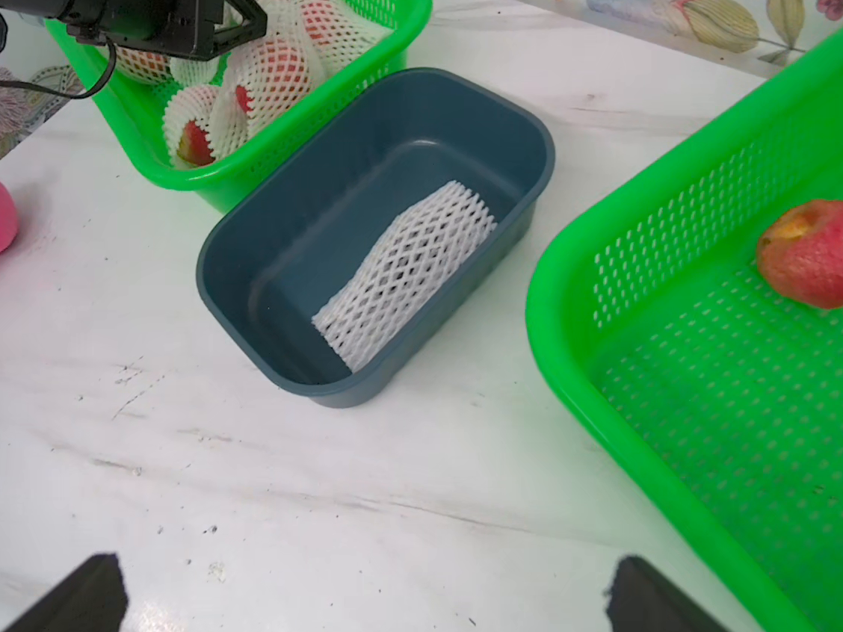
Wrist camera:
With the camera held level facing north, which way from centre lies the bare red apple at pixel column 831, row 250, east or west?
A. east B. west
A. east
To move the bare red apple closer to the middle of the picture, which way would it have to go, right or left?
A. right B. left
B. left
